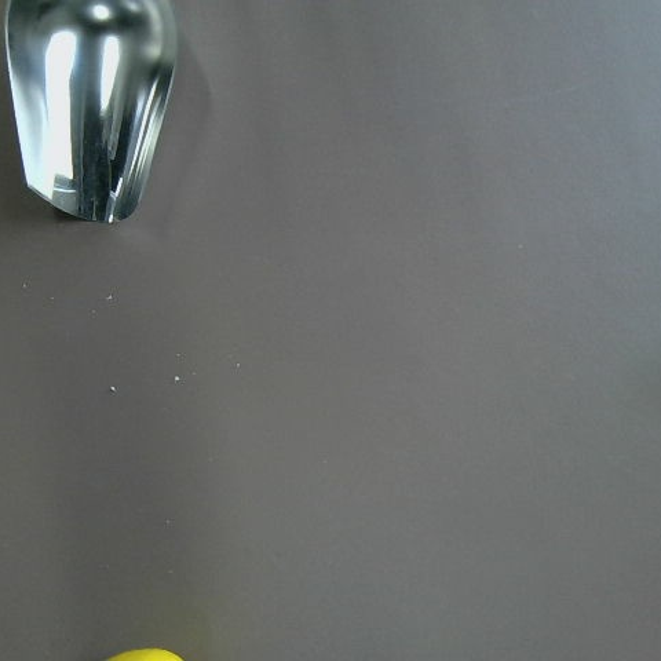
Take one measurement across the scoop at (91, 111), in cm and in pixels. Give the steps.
True span ≈ 8.4 cm
Edges: (14, 111), (164, 111)
Span in pixels = 164 - 14 = 150 px
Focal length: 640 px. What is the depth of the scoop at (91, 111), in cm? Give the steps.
Distance from the camera = focal length * true span / span in pixels = 640 * 8.4 / 150 = 35.8 cm
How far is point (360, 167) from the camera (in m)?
0.382
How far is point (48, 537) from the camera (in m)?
0.389
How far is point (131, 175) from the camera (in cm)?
36.9
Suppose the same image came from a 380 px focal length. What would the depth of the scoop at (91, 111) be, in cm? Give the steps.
Distance from the camera = focal length * true span / span in pixels = 380 * 8.4 / 150 = 21.3 cm
